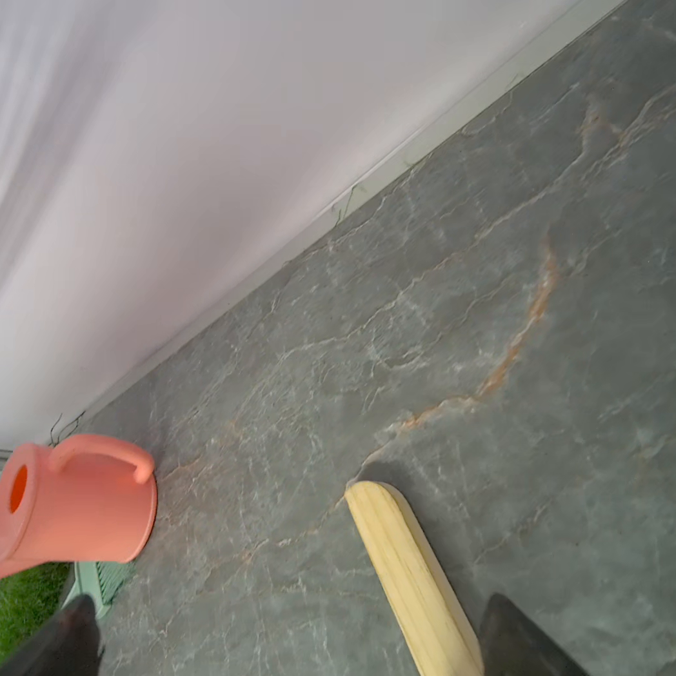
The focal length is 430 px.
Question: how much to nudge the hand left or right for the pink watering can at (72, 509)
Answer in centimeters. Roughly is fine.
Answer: 19cm left

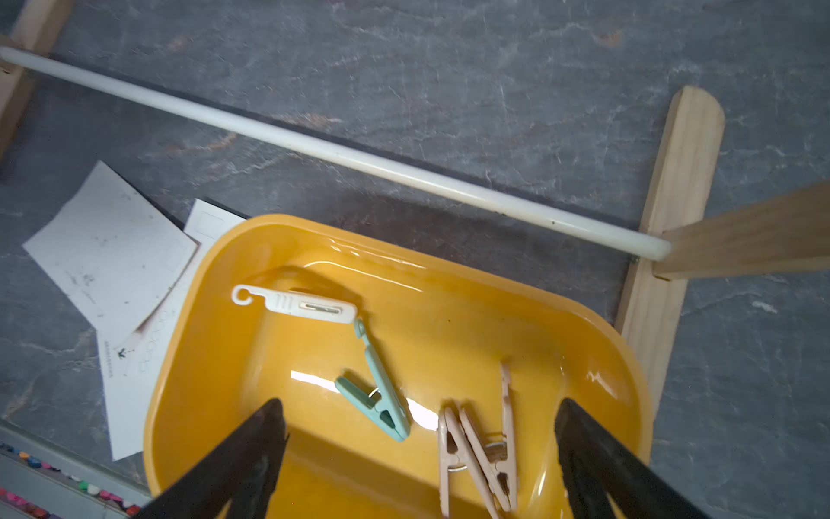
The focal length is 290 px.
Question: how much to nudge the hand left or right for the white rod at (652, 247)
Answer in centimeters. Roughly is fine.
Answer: 14cm right

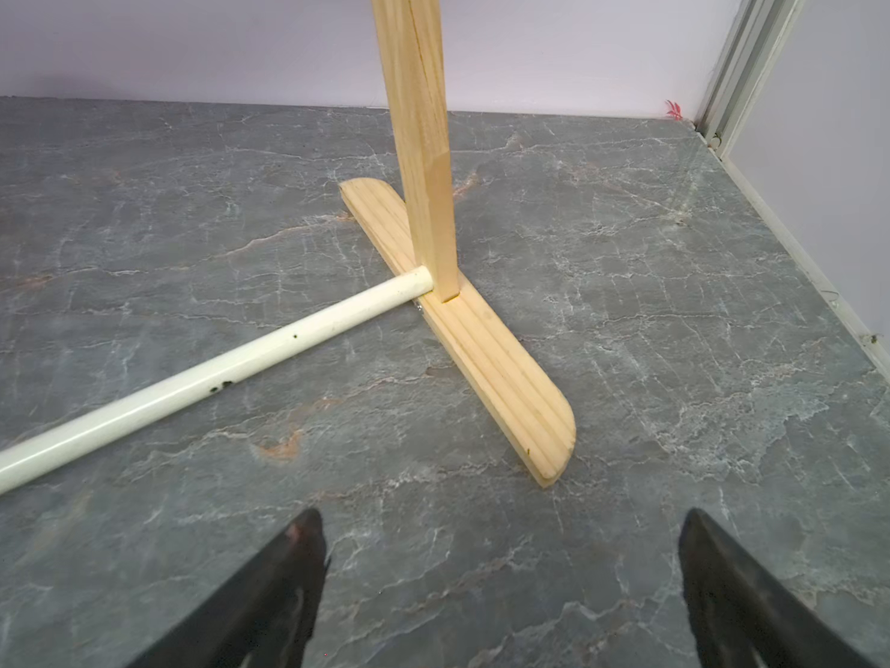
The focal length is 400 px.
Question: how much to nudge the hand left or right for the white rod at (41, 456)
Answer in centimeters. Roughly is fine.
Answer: 18cm left

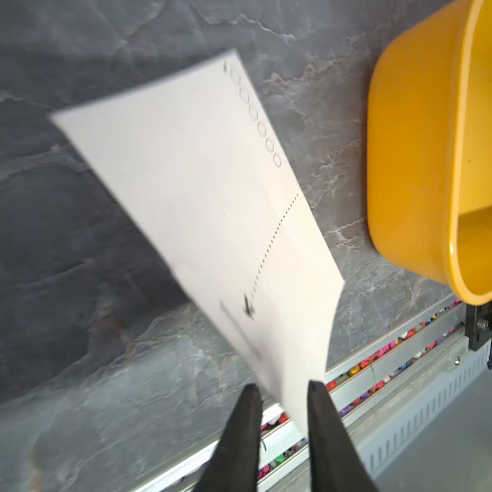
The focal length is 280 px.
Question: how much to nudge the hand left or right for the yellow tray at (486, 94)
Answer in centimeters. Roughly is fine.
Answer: 19cm right

